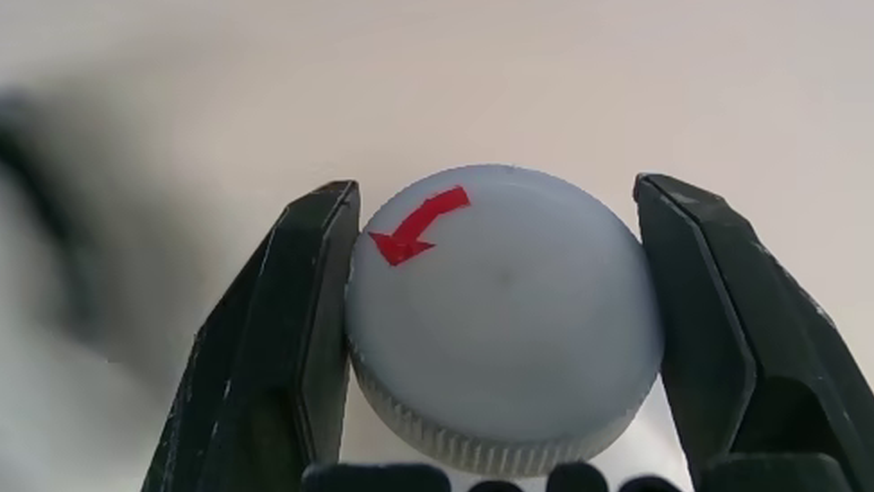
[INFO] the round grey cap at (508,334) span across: 47 mm
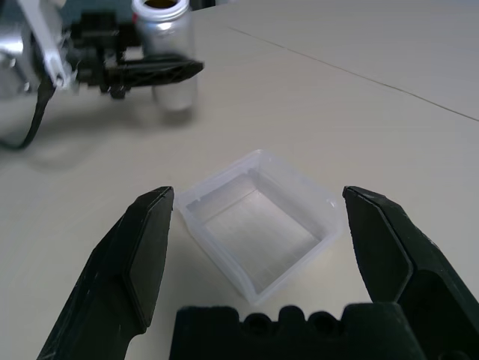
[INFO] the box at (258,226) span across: 123 mm
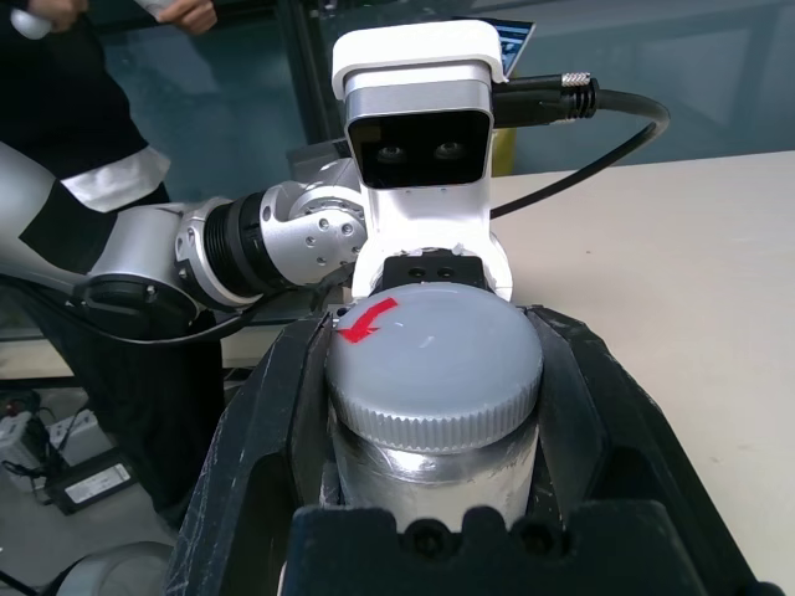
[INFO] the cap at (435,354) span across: 49 mm
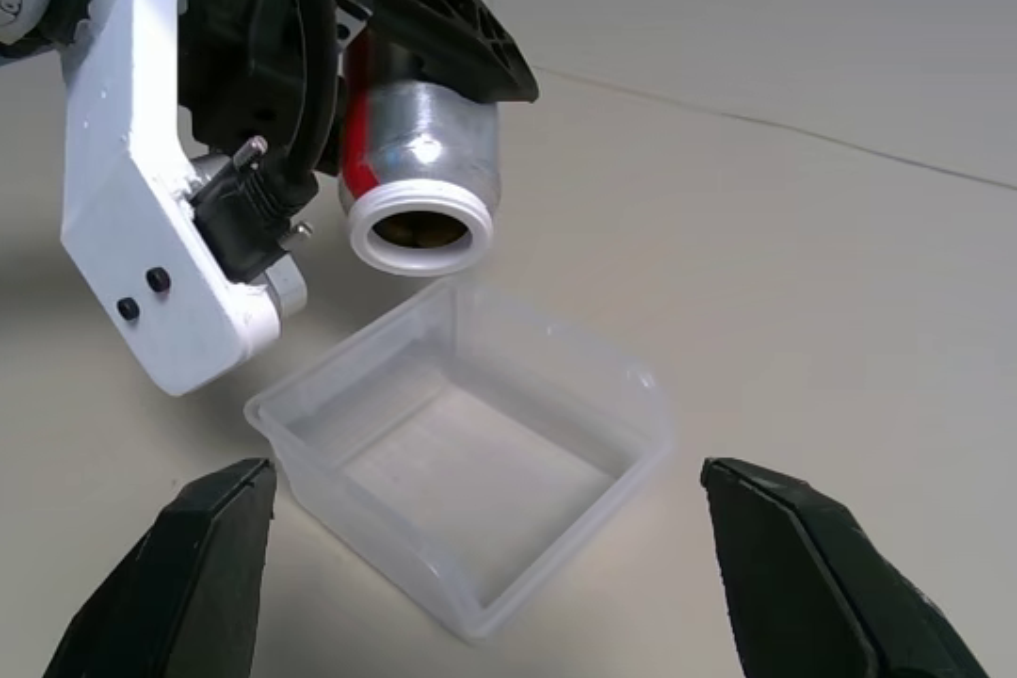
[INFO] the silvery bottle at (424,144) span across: 51 mm
